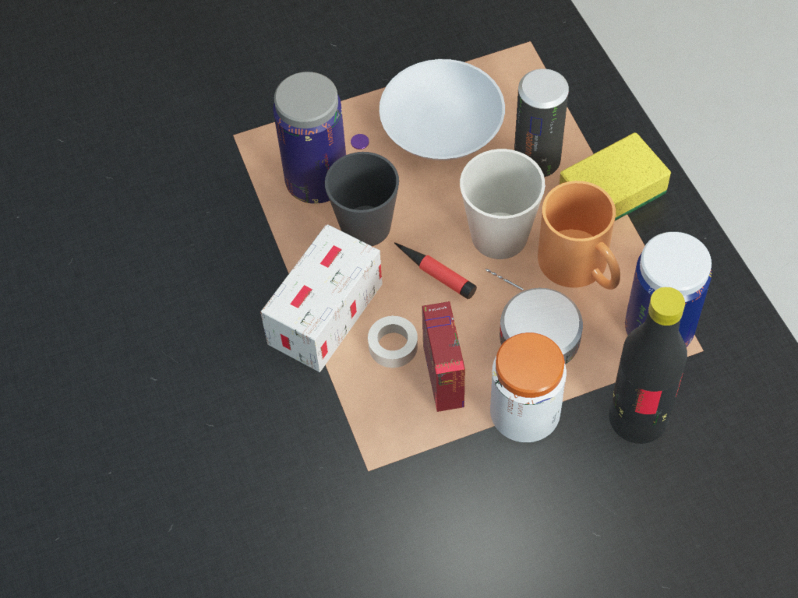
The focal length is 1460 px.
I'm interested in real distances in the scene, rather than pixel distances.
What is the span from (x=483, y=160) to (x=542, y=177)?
0.068 m

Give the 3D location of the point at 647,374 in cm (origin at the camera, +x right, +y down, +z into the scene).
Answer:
(22.9, 6.9, 135.1)

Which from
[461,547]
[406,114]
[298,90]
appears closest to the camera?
[461,547]

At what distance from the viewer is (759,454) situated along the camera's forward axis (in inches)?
57.56

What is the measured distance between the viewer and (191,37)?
1762 mm

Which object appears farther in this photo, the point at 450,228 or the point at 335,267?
the point at 450,228

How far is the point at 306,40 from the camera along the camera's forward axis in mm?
1755

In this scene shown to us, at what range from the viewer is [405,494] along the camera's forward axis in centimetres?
145.1

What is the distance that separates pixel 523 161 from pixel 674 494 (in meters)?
0.379

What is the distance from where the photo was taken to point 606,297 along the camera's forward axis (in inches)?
61.42

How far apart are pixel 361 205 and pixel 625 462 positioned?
0.411m

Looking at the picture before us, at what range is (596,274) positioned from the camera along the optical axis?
1.544 m

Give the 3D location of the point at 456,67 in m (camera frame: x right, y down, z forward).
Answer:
(0.066, -0.267, 1.685)

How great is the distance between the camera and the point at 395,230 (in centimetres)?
161.1

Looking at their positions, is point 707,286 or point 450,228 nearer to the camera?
point 707,286

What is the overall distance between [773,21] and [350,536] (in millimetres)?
1569

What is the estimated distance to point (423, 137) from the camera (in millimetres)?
1670
